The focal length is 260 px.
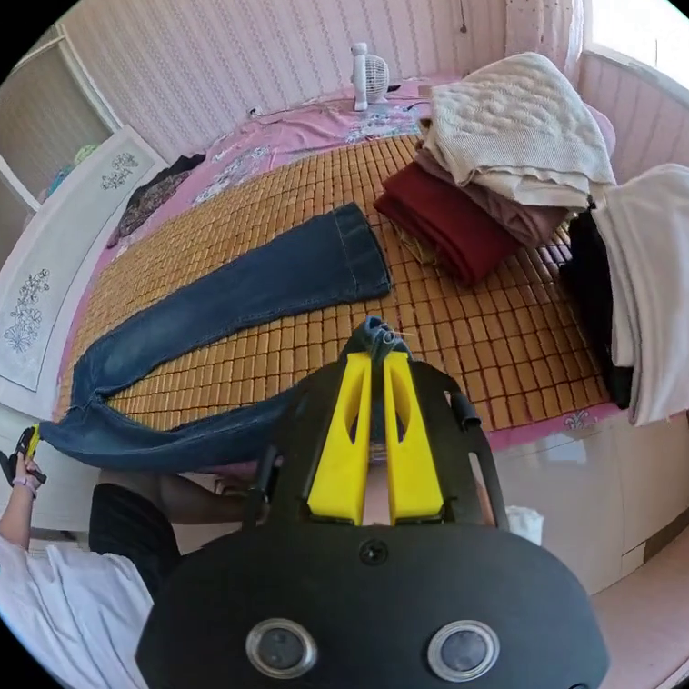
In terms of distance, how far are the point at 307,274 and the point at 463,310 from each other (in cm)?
28.2

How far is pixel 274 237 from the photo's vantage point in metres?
0.573

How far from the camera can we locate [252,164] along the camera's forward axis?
862 mm

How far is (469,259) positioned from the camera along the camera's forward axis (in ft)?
1.056

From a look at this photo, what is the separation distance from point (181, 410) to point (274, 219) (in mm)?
494

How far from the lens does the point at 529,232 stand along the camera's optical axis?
260 mm

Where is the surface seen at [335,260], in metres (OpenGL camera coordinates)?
(-0.018, 0.156, -0.463)

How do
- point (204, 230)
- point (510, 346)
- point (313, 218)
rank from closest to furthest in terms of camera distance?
point (510, 346), point (313, 218), point (204, 230)

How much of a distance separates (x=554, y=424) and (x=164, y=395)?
2.322 ft

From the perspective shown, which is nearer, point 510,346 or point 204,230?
point 510,346

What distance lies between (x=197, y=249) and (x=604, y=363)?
96.4cm

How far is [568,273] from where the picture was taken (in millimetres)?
309

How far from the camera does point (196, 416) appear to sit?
0.421m

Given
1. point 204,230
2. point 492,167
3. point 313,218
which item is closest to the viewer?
point 492,167

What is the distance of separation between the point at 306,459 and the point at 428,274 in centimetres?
39.4

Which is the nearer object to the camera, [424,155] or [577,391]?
[577,391]

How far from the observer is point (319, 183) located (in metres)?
0.629

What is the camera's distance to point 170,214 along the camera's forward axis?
3.067 ft

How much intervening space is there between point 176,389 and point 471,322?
0.561 meters

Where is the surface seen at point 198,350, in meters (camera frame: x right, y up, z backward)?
(-0.305, -0.010, -0.491)

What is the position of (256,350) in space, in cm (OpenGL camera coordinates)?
(-15.7, -1.0, -44.5)

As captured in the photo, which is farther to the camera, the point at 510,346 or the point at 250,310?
the point at 250,310

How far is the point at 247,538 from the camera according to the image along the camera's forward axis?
0.047m
